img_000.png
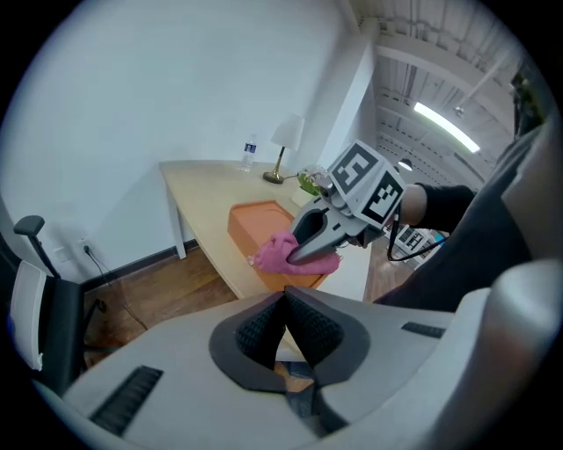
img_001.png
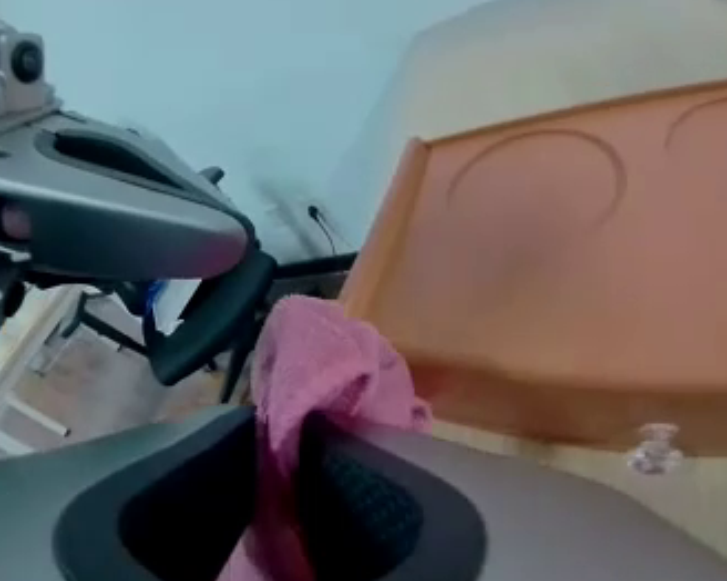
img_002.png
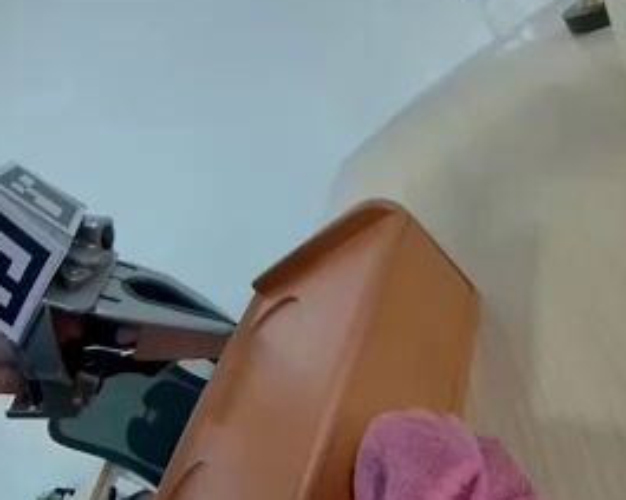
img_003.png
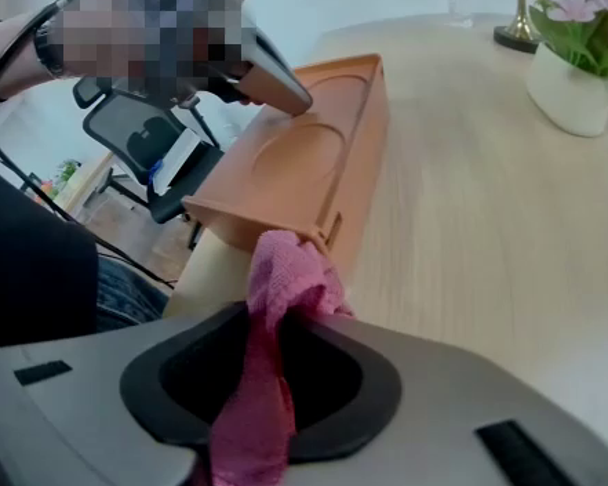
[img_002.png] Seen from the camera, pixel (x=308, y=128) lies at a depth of 898 millimetres.
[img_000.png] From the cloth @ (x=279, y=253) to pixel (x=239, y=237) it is 117 millimetres.
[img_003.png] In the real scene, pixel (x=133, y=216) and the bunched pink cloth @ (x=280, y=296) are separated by 2437 millimetres, point to point.
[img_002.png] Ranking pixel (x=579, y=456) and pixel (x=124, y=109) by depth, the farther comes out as pixel (x=124, y=109).
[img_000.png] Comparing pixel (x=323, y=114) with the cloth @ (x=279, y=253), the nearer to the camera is the cloth @ (x=279, y=253).
